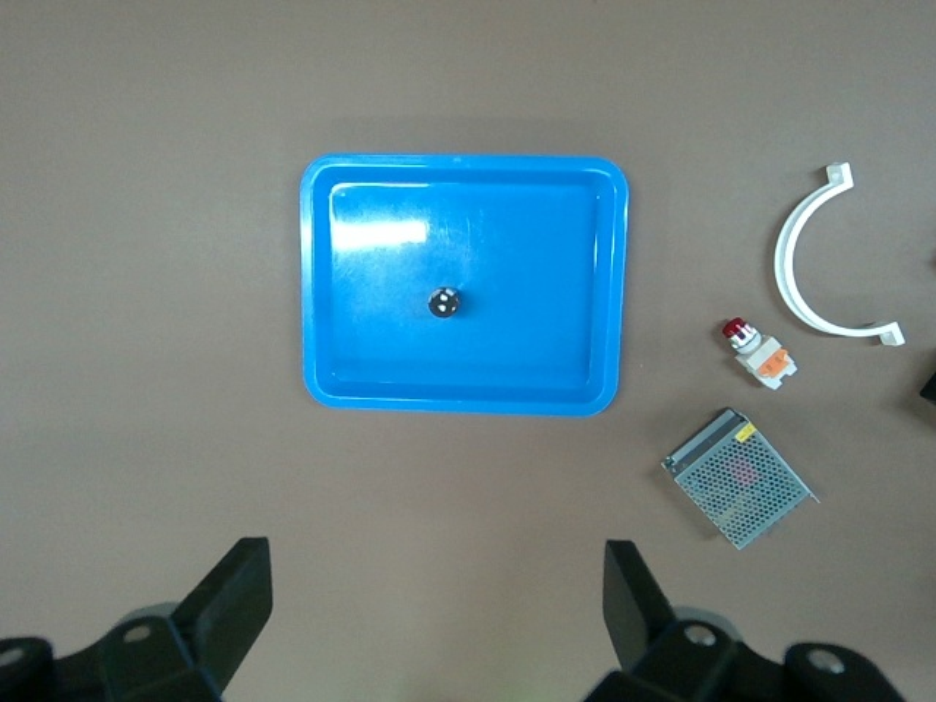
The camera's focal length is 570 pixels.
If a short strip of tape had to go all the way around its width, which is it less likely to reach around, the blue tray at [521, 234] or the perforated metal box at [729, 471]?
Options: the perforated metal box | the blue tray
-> the blue tray
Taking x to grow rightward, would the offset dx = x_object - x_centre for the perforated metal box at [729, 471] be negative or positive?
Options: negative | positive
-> positive
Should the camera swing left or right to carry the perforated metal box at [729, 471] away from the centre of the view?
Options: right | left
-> left
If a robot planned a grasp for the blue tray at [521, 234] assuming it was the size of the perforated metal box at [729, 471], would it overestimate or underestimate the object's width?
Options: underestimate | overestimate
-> underestimate
